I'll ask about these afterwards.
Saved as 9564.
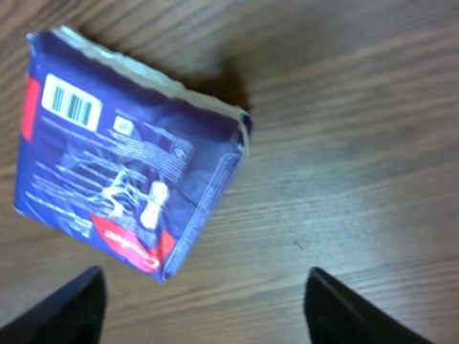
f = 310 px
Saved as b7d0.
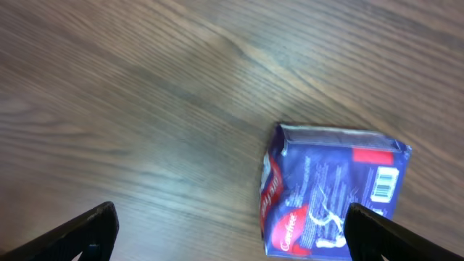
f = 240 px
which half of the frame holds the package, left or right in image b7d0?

Right

